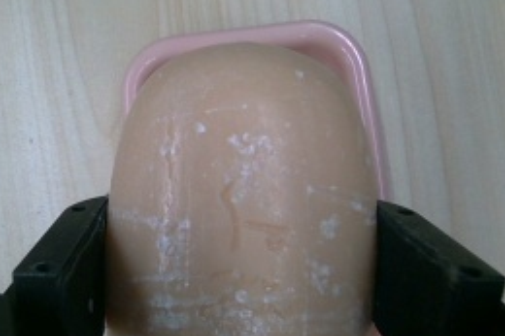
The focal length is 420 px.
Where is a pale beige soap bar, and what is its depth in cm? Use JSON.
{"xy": [241, 239], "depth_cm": 7.3}
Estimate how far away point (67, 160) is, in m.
0.178
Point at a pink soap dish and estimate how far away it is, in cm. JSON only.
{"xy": [319, 39], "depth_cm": 14.3}
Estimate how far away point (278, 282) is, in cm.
7.2
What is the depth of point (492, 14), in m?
0.173
